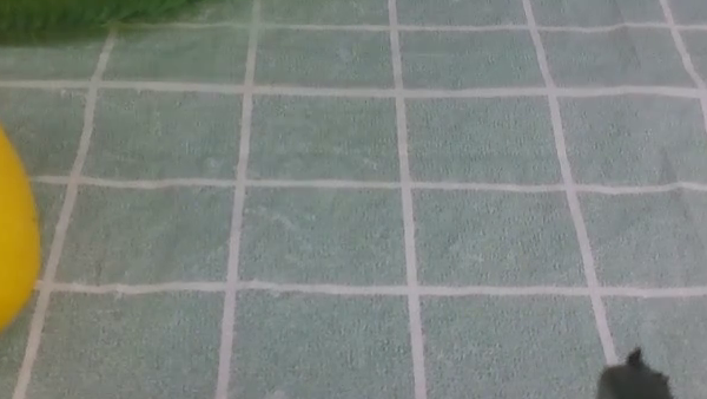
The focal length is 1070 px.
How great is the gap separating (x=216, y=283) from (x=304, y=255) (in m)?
0.026

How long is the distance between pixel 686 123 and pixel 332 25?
0.123m

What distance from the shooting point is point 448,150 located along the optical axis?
325mm

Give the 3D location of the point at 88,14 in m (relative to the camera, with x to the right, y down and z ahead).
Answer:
(-0.086, -0.060, 0.346)

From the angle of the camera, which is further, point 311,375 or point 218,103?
point 218,103

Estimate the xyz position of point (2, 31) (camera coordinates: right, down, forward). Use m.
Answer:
(-0.119, -0.057, 0.360)

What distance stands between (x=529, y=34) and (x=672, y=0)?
0.192ft

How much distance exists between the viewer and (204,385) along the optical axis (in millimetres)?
260

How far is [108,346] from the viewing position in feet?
0.880

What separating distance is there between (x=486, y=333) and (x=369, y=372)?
0.107 feet

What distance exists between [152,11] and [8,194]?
4.72 inches

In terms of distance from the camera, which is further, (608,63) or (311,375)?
(608,63)

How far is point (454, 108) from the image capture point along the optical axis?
0.340 m

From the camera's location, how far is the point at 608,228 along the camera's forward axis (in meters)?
0.303

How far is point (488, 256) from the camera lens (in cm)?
29.4

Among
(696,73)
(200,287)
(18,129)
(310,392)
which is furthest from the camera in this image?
(696,73)

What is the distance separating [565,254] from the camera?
0.295m

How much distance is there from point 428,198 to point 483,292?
0.038 meters

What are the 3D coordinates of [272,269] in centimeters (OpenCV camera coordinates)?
(-2.2, 1.9, 28.8)

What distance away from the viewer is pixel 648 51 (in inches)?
14.37

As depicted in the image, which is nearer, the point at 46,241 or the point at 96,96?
the point at 46,241

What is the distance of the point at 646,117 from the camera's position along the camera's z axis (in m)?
0.339

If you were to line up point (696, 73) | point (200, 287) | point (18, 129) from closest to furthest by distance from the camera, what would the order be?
point (200, 287) < point (18, 129) < point (696, 73)
